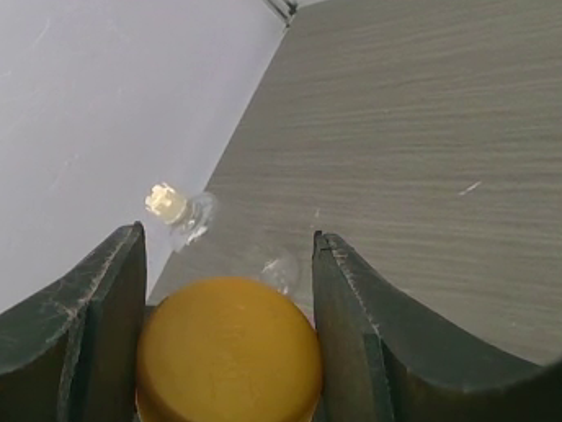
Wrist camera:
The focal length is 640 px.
* **range to the spot at (417, 13):** 81.3 centimeters.
* **nearer the camera, the spot at (518, 293) or the spot at (164, 133):** The spot at (518, 293).
* **depth of the spot at (26, 224):** 83.3 centimeters.
* **shallower of the spot at (423, 108) and the spot at (98, 298):** The spot at (98, 298).
* **the spot at (190, 396) depth value:** 11.8 centimeters.
* **3D dist the spot at (164, 133) to the spot at (518, 293):** 59.4 centimeters.
